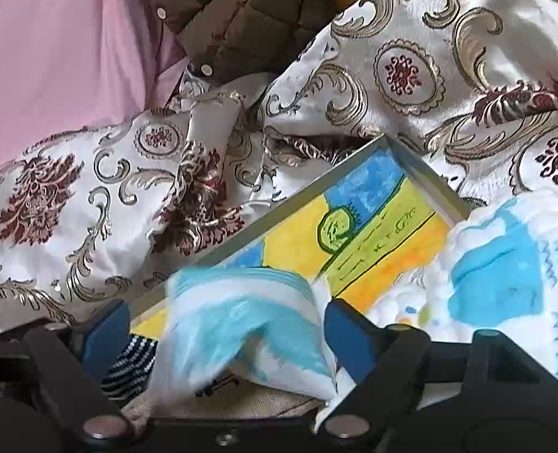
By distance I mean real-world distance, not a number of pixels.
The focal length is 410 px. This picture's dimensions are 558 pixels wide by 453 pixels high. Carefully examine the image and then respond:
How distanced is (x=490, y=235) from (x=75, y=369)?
0.175 metres

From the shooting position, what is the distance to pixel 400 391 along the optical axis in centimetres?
6.8

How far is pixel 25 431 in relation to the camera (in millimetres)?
48

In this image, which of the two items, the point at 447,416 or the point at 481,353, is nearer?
the point at 447,416

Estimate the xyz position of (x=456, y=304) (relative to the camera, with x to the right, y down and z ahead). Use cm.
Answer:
(7.6, 3.3, 16.1)

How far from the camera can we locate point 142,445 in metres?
0.053

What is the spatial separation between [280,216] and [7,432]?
0.352m

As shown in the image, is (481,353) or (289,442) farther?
(481,353)

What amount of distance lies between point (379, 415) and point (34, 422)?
5.6cm

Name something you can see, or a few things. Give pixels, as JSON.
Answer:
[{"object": "striped cloth", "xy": [133, 362]}, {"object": "painting", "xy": [375, 230]}]

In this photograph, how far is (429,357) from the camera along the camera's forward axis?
8.2 centimetres

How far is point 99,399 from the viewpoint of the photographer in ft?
0.202

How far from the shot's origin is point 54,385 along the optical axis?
0.205 feet

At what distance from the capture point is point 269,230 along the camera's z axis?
395 millimetres

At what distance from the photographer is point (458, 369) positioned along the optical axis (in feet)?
0.258

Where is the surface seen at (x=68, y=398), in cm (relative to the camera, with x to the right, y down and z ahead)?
(-3.6, 3.0, 6.0)

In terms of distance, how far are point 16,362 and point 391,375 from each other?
0.075 meters
